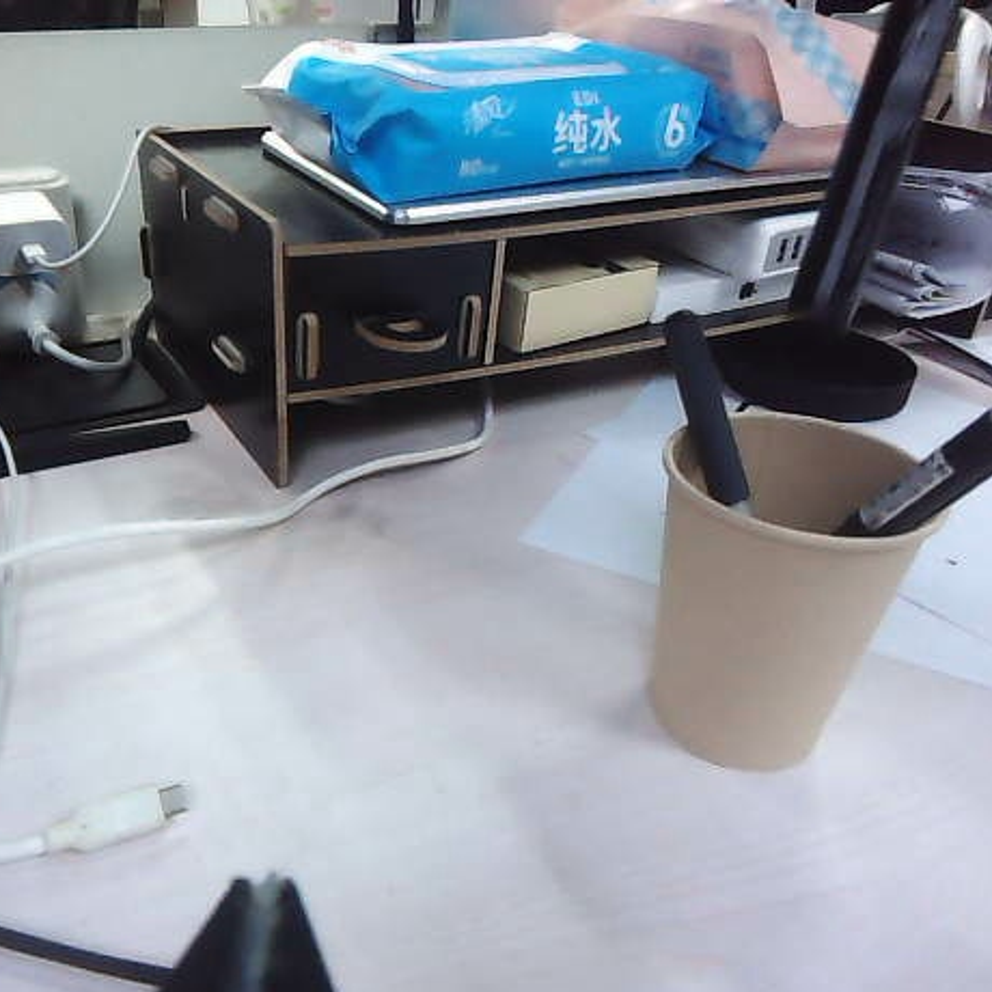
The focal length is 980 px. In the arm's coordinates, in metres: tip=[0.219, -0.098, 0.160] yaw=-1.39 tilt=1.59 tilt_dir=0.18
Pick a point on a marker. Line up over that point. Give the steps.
Marker: at (937, 471)
Going straight down, the gripper lands: below the picture
Error right in the picture ~ 0.149 m
Error up in the picture ~ 0.155 m
Picture right, in the arm's axes = (cos(yaw), sin(yaw)) = (cos(-1.39), sin(-1.39)) = (0.180, -0.984)
Picture up, in the arm's axes = (-sin(yaw), cos(yaw)) = (0.984, 0.180)
Move = error right * picture right + error up * picture up = 0.149 * (0.180, -0.984) + 0.155 * (0.984, 0.180) = (0.179, -0.119) m
New position = tip + move = (0.219, -0.098) + (0.179, -0.119) = (0.398, -0.217) m
Length of the move = sqrt(0.179**2 + (-0.119)**2) = 0.215 m
Already lined up (within 0.02 m)? 0.215 >= 0.02, so no
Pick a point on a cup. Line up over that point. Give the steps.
Cup: at (777, 613)
Going straight down, the gripper lands: below the picture
Error right in the picture ~ 0.123 m
Error up in the picture ~ 0.160 m
Picture right, in the arm's axes = (cos(yaw), sin(yaw)) = (cos(-1.39), sin(-1.39)) = (0.180, -0.984)
Picture up, in the arm's axes = (-sin(yaw), cos(yaw)) = (0.984, 0.180)
Move = error right * picture right + error up * picture up = 0.123 * (0.180, -0.984) + 0.160 * (0.984, 0.180) = (0.180, -0.092) m
New position = tip + move = (0.219, -0.098) + (0.180, -0.092) = (0.399, -0.190) m
Length of the move = sqrt(0.180**2 + (-0.092)**2) = 0.202 m
Already lined up (within 0.02 m)? 0.202 >= 0.02, so no
